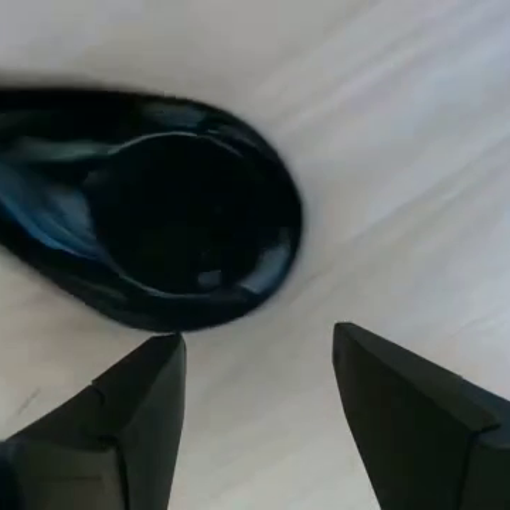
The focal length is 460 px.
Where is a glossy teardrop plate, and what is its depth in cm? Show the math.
Location: (128, 213)
Endpoints: (48, 278), (68, 88)
Size in pixels = √((68 − 48)² + (278 − 88)²) = 191 px
Real size ≈ 4.2 cm
Depth = focal length × real size ÷ size in pixels = 460 × 4.2 ÷ 191 = 10.1 cm
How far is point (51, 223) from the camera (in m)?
0.102
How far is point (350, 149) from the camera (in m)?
0.113
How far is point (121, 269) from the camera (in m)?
0.107
